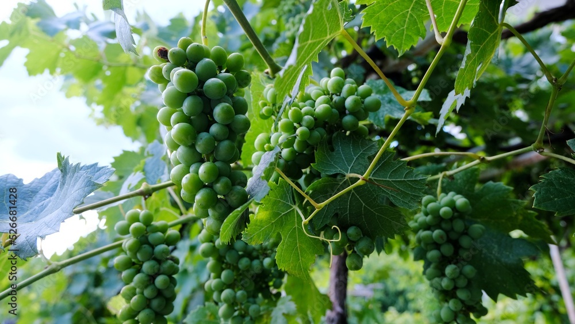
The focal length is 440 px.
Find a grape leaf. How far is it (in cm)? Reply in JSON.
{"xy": [382, 174], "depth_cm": 38.1}
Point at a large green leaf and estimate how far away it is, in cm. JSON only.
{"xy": [497, 205], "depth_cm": 49.8}
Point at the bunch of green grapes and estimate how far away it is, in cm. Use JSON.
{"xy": [203, 124], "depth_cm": 35.1}
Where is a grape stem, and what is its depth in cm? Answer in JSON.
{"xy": [121, 197], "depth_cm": 44.8}
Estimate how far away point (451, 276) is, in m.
0.459
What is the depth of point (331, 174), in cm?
37.5
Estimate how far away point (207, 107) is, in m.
0.355
